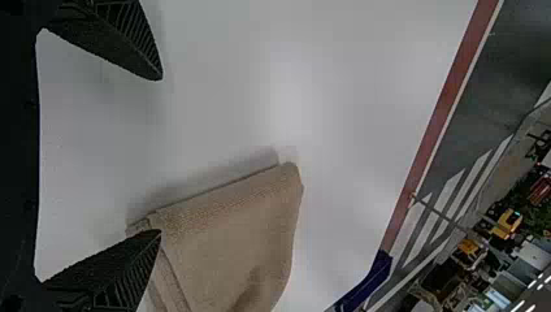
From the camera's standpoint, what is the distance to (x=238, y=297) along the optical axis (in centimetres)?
37.6

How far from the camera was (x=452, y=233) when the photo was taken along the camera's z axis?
6.353 metres

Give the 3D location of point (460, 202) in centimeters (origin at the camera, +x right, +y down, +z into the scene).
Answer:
(343.0, 87.9, 517.3)

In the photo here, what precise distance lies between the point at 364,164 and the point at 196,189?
28.0 centimetres

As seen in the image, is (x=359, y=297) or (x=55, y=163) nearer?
(x=55, y=163)

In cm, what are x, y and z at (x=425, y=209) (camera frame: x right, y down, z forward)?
(215.7, 79.4, 402.6)

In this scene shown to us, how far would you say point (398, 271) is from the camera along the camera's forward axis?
16.469 feet

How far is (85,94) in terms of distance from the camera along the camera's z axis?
0.583 ft

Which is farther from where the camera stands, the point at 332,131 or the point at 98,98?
the point at 332,131

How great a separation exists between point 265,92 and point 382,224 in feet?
1.705

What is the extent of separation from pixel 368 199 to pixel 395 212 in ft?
10.209

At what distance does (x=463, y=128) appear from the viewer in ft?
10.515

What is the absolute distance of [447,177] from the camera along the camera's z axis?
384.4cm

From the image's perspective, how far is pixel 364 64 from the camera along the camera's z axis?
12.72 inches

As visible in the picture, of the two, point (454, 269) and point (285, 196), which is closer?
point (285, 196)

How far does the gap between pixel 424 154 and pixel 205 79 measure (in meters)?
3.146

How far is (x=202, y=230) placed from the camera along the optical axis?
0.869 feet

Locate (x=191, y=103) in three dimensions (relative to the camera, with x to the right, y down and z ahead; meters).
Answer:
(-0.067, -0.041, 0.224)

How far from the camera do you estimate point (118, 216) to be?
0.775 feet

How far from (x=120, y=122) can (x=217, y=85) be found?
7.8cm

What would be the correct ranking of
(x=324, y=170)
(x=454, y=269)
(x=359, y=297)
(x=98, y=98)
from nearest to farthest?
(x=98, y=98) → (x=324, y=170) → (x=359, y=297) → (x=454, y=269)

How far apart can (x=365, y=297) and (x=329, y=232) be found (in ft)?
6.545

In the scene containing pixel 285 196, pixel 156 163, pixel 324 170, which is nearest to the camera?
pixel 156 163
